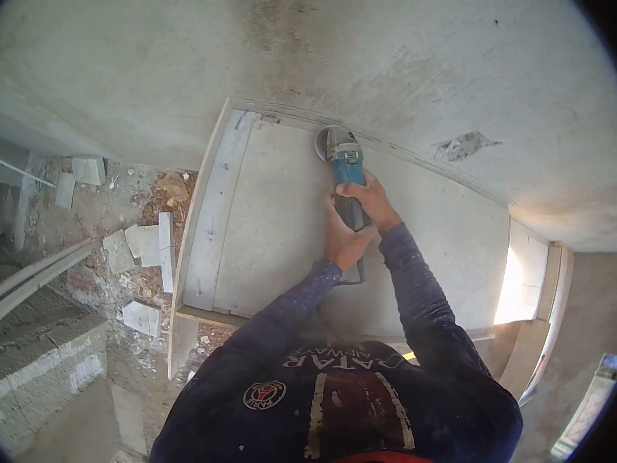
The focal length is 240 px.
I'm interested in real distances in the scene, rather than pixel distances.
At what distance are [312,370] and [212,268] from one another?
12.58 inches

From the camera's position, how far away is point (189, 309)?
458 mm

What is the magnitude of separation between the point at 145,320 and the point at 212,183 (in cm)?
126.0

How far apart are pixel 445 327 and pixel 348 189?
0.304 meters

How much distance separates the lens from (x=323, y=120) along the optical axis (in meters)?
0.512

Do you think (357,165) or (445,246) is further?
(445,246)

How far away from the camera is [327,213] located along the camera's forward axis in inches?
17.91

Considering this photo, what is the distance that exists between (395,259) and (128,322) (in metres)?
1.617

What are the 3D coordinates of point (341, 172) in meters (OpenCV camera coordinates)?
(0.062, -0.110, 0.435)

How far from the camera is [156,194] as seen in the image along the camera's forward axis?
4.132ft

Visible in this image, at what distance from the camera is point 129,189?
48.35 inches

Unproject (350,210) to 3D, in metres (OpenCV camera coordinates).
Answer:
(0.079, -0.038, 0.438)

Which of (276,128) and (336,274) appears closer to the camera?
(336,274)

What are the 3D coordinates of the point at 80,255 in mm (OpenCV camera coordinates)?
(-1421, 165, 959)

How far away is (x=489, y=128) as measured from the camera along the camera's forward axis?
34.8 centimetres

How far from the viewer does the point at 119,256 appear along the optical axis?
3.690ft

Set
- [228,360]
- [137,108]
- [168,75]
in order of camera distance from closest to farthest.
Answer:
1. [228,360]
2. [168,75]
3. [137,108]

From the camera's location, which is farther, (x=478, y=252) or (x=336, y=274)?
(x=478, y=252)

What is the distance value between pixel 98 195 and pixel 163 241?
696 mm

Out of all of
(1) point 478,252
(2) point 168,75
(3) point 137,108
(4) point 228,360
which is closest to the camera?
(4) point 228,360

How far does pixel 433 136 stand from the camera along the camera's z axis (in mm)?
467

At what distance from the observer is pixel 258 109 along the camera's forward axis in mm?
503

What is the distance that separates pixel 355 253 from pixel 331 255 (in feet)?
0.143
